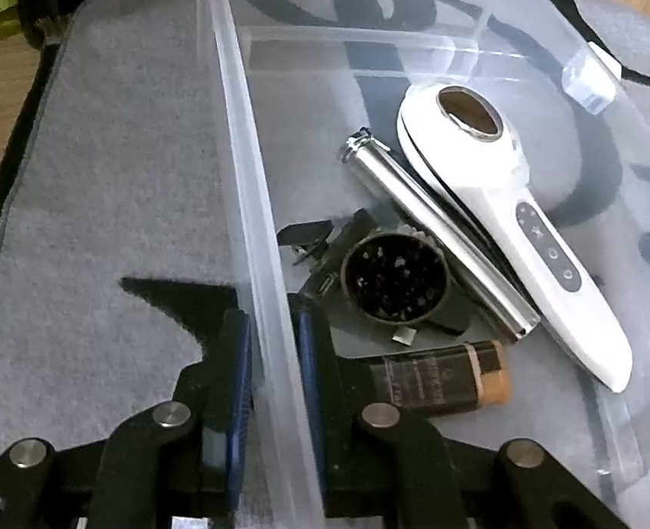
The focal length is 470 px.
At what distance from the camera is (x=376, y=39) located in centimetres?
22.8

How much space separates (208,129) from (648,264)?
0.775 feet

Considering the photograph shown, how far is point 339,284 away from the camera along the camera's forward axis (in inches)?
6.34

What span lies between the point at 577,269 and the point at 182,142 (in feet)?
0.57

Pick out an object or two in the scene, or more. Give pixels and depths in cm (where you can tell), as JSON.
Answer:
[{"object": "clear plastic bin", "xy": [255, 202]}, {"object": "silver tube", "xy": [438, 232]}, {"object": "mat", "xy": [125, 171], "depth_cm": 17.5}, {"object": "small brown bottle", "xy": [446, 378], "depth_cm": 14.6}, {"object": "round black grinder", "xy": [392, 278], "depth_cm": 16.1}]

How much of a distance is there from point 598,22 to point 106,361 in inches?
18.93

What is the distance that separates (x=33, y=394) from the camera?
130 millimetres

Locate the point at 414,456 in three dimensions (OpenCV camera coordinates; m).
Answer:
(0.015, 0.032, 0.072)

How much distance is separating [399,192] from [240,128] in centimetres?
8.8

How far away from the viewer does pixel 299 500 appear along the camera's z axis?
72mm

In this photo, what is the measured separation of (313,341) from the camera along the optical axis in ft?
0.33

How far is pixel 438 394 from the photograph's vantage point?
0.14m

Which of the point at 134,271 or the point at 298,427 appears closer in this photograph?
the point at 298,427

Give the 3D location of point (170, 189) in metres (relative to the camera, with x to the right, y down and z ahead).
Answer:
(-0.060, -0.029, 0.175)

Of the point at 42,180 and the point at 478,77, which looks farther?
the point at 478,77

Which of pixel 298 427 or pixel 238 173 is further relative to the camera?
pixel 238 173

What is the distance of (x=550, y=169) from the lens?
231mm

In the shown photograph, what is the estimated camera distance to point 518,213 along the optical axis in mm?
174
